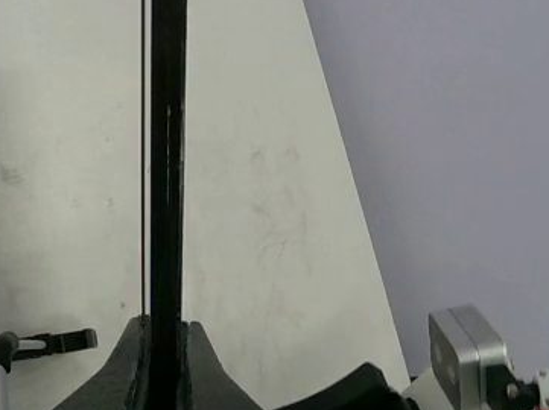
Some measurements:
(1) Find out if the spot at [280, 202] is farther than 40 centimetres from the camera
Solution: Yes
(2) Between the spot at [467, 18] and the spot at [110, 319], what's the distance in cm? Number only.
Solution: 67.5
(3) How far off is the spot at [206, 11] from whoever took this picture in cm? Number only.
Solution: 67.0
(4) What is the distance between the camera and the spot at [323, 166] in cm? Number only.
Solution: 84.5
